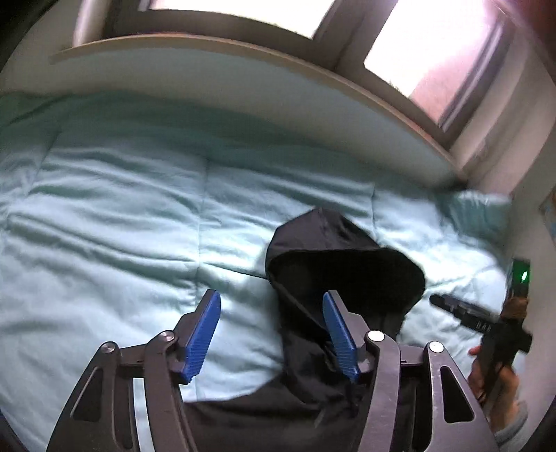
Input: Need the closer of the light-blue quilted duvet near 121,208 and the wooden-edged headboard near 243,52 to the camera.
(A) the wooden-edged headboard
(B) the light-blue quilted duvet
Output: B
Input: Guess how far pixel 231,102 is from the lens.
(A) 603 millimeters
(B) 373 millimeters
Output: B
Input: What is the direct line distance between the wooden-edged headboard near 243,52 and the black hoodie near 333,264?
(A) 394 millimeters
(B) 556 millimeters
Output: A
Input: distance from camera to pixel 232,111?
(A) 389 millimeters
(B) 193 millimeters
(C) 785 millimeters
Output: A
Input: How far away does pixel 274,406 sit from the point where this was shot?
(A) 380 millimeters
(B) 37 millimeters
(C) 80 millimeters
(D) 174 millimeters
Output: D
